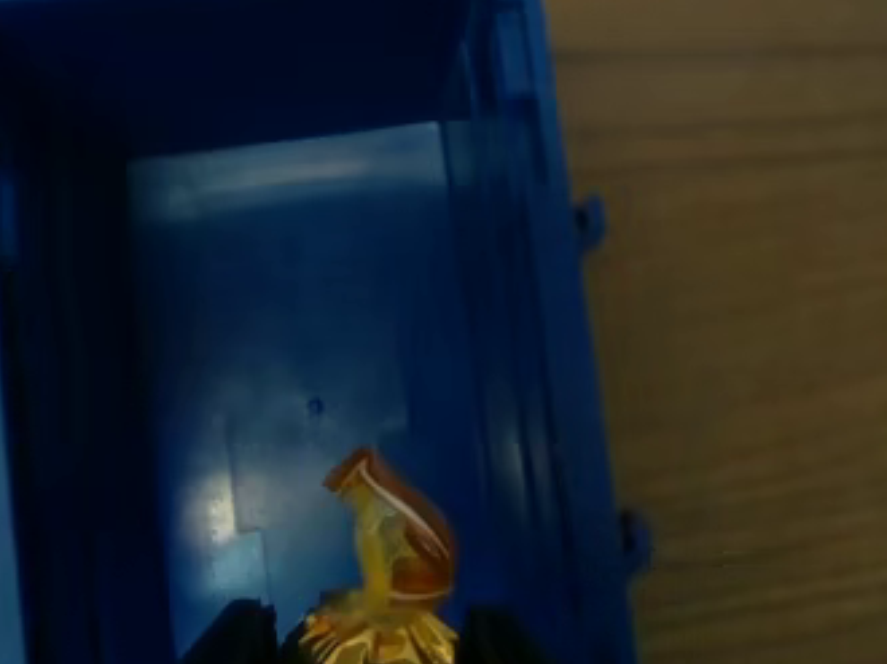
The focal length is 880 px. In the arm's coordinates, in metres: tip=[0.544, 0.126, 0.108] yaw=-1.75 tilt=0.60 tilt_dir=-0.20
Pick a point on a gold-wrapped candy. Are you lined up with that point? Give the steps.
Gold-wrapped candy: at (385, 547)
Spot straight below the gripper: (382, 604)
Offset right in the image ≈ 0.000 m
Offset up in the image ≈ 0.007 m
Image right, in the arm's axes = (cos(yaw), sin(yaw)) = (cos(-1.75), sin(-1.75)) = (-0.178, -0.984)
Image up, in the arm's axes = (-sin(yaw), cos(yaw)) = (0.984, -0.178)
Move = offset right × image right + offset up × image up = 0.000 × (-0.178, -0.984) + 0.007 × (0.984, -0.178) = (0.007, -0.001) m
Target = tip + move = (0.544, 0.126) + (0.007, -0.001) = (0.551, 0.125) m
Length of the move = √(0.007² + (-0.001)²) = 0.007 m
Lined up (within 0.02 m)? 0.007 < 0.02, so yes
